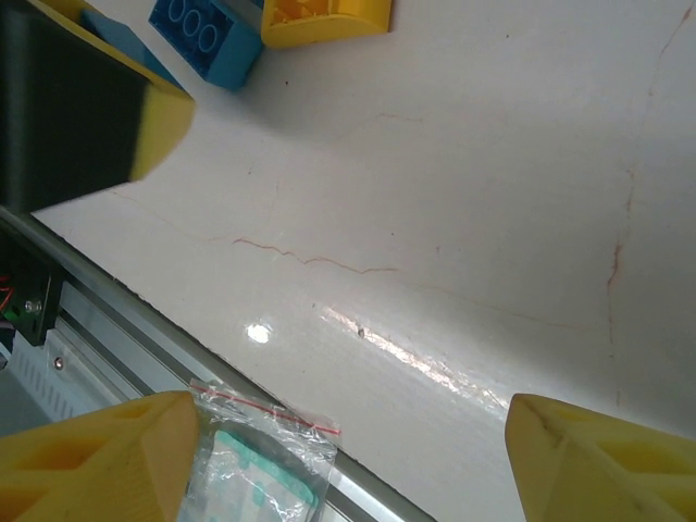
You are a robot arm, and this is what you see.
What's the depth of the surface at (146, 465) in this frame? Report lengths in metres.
0.073 metres.

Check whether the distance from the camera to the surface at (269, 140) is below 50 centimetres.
Yes.

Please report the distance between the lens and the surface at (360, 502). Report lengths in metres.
0.185 metres.

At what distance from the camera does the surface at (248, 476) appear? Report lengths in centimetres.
21.3 centimetres.

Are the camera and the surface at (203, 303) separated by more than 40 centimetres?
No.

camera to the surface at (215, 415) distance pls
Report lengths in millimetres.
227 millimetres.

